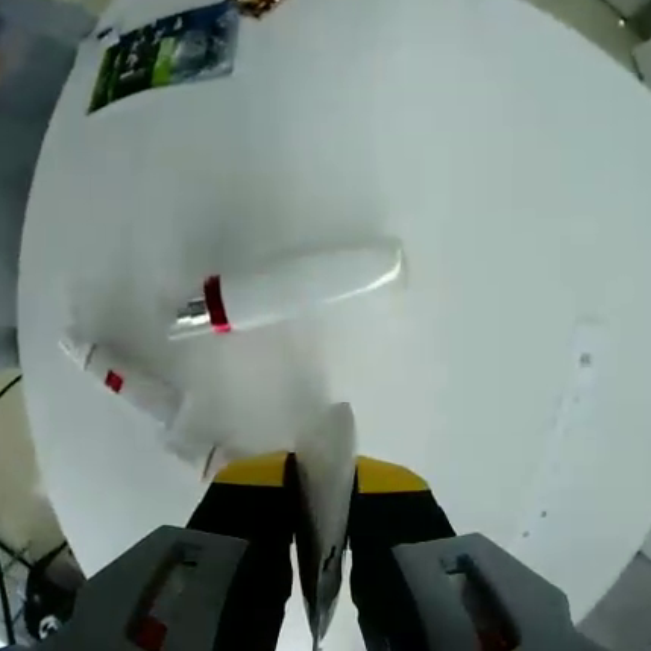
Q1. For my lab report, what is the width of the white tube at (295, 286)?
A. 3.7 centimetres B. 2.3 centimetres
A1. A

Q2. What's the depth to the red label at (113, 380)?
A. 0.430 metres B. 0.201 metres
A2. B

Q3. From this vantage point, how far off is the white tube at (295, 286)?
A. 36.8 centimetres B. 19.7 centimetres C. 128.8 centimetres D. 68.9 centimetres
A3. B

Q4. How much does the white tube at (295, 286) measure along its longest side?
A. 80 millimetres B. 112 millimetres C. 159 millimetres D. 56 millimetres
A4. C

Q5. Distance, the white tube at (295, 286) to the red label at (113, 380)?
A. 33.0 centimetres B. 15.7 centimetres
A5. B

